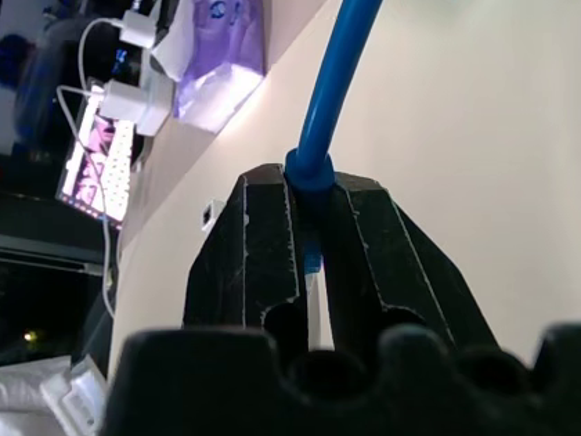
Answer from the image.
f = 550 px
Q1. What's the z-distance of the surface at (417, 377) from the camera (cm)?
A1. 5.7 centimetres.

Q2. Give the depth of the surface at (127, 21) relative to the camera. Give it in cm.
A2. 67.7 centimetres.

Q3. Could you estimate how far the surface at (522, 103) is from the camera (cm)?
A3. 21.2 centimetres.

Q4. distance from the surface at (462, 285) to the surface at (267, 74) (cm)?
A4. 38.1 centimetres.

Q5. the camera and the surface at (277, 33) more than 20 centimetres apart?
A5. Yes.

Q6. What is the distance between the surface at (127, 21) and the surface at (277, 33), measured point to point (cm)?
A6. 33.4 centimetres.

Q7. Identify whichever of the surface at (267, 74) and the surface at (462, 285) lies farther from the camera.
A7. The surface at (267, 74).

